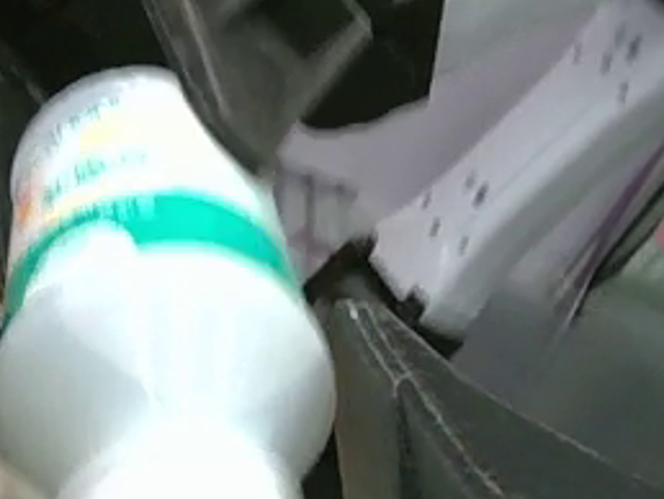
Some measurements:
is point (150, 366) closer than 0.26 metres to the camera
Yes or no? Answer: yes
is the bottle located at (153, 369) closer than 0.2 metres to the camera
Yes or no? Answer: yes
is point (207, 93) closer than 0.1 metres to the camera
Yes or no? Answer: no
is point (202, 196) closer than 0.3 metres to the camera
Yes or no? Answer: yes
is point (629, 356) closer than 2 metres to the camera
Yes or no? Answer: yes
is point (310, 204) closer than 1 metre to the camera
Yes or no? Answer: yes
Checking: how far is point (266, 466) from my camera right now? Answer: That's 0.112 metres.
